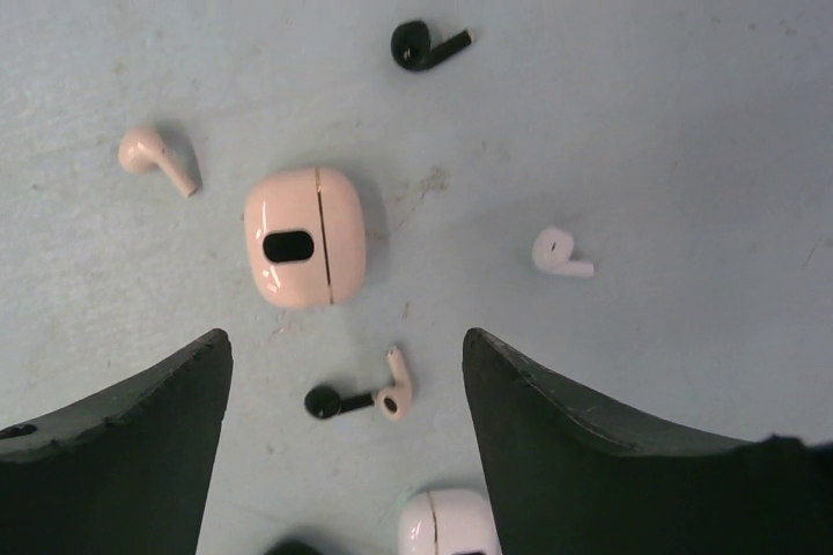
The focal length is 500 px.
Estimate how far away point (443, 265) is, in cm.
21.2
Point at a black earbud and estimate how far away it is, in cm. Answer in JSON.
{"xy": [412, 52], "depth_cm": 18.3}
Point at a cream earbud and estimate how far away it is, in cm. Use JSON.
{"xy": [142, 153], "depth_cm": 18.3}
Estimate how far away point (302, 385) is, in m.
0.222
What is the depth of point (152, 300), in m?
0.209
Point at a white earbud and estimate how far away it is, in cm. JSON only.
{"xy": [555, 242], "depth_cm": 20.5}
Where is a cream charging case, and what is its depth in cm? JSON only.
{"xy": [303, 213], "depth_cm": 18.1}
